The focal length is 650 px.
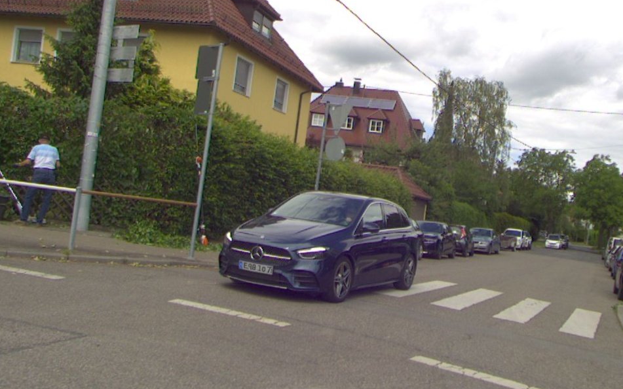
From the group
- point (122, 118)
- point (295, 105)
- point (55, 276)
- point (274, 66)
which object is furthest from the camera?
point (295, 105)

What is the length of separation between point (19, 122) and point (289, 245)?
23.5 ft

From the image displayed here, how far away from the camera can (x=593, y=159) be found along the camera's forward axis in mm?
74211

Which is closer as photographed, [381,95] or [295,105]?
[295,105]

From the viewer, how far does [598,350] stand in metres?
8.03

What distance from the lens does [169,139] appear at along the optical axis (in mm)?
14074

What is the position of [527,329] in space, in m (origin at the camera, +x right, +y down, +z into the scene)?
(3.06, 1.84, 8.92)

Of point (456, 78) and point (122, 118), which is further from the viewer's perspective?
point (456, 78)

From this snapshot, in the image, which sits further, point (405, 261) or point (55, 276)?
point (405, 261)

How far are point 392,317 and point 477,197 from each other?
137 feet

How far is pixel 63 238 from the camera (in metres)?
11.8

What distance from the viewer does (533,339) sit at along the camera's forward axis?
26.6 feet

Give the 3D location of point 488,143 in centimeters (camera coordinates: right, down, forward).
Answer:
(1623, -454, 5784)

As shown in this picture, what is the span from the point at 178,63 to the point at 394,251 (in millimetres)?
16940

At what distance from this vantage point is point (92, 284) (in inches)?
318

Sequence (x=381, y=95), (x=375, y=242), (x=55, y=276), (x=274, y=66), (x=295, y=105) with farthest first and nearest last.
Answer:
(x=381, y=95), (x=295, y=105), (x=274, y=66), (x=375, y=242), (x=55, y=276)

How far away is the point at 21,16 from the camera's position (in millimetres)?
27957

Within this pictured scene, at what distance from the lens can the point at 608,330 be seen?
1021 centimetres

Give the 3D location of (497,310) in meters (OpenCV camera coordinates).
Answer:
(3.15, 1.88, 10.67)

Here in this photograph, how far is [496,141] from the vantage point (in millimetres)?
58374

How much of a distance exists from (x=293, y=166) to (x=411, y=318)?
10367 mm

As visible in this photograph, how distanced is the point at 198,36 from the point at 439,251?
12.0 metres

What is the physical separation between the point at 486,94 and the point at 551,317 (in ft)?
168
